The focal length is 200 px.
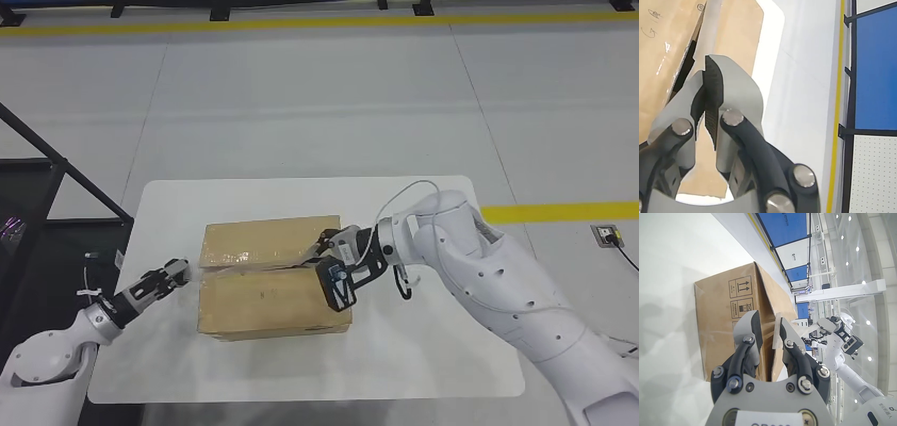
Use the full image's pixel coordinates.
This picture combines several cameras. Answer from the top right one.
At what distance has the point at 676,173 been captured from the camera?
81 millimetres

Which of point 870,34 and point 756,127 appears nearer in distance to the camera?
point 756,127

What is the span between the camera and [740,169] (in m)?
0.084

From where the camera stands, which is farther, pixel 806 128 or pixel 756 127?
pixel 806 128

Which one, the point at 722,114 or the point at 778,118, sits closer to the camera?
the point at 722,114

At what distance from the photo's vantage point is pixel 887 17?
8.061 feet

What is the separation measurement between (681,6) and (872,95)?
2447 millimetres

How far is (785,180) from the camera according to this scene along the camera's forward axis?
0.248ft

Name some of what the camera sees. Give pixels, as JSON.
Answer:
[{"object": "clear tape strip", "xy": [714, 6]}]

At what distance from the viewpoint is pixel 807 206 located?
0.075m

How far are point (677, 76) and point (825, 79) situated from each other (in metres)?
2.148

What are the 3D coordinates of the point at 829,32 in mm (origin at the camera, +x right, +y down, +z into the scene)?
(667, -790, 2388)

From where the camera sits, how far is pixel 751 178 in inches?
3.00

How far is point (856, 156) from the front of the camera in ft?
7.644

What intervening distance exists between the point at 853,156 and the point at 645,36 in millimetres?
2389

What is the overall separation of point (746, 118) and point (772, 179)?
0.077ft

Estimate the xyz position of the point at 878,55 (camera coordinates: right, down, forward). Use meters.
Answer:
(1.149, -0.529, 2.432)

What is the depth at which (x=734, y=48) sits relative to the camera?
0.299 meters
